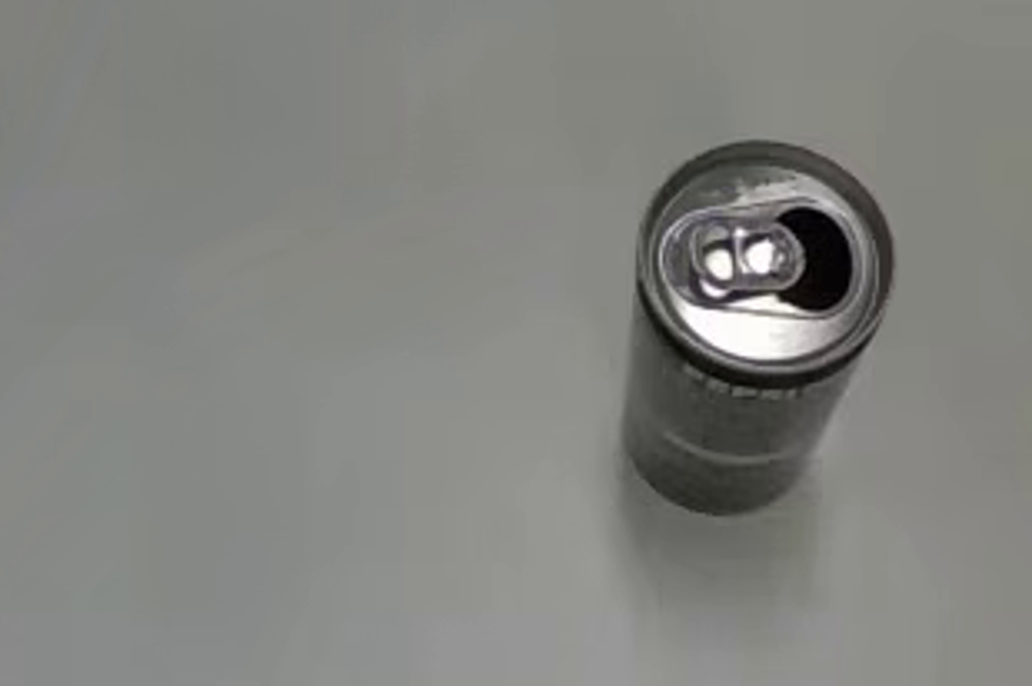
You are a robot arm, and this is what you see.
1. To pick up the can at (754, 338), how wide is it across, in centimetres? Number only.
4.7
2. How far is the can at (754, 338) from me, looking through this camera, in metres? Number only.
0.255
